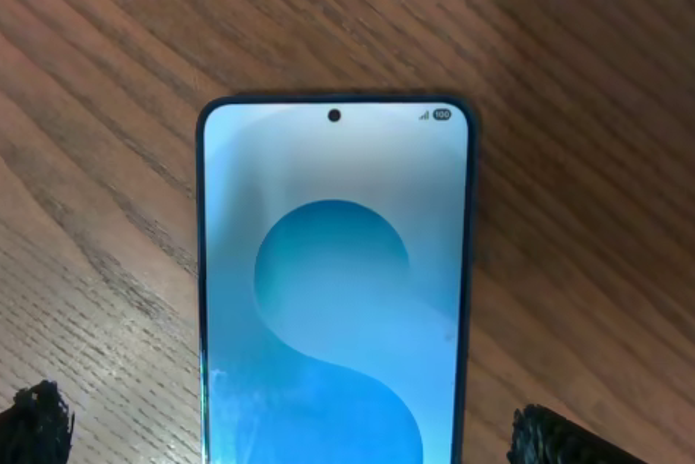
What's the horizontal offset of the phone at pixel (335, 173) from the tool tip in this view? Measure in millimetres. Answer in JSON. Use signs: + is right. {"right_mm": 13}
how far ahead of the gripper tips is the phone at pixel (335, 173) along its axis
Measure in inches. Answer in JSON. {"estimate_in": 2.1}
